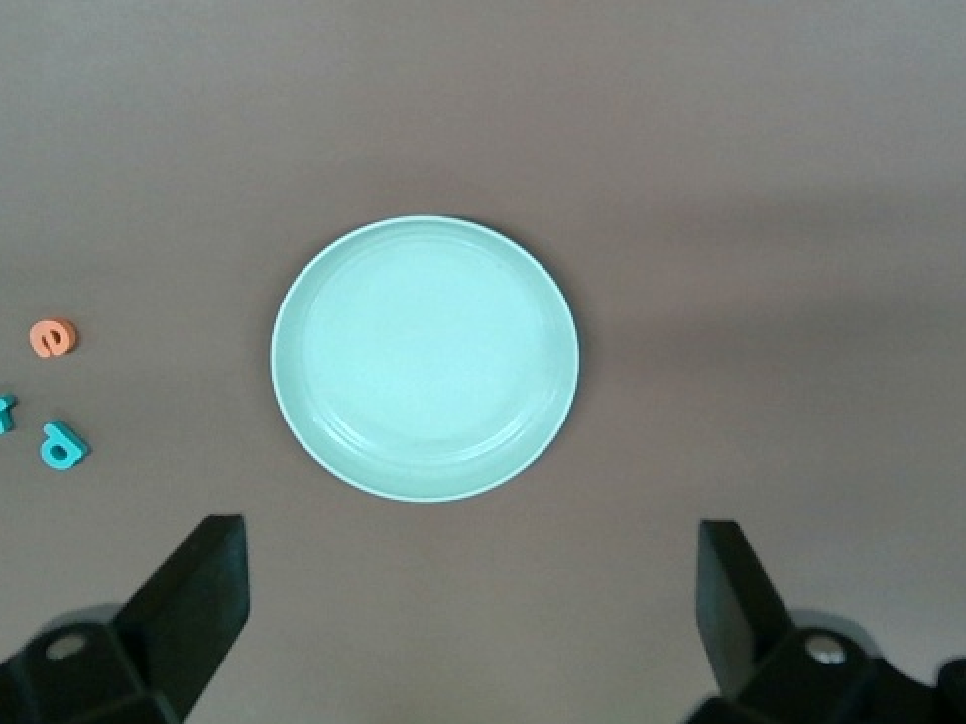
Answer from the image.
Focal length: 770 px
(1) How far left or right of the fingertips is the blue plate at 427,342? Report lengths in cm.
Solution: 5.5cm left.
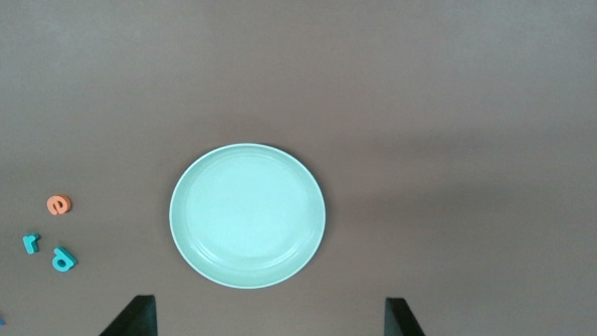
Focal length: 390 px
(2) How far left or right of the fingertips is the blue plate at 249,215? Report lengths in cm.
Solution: 5.3cm left.
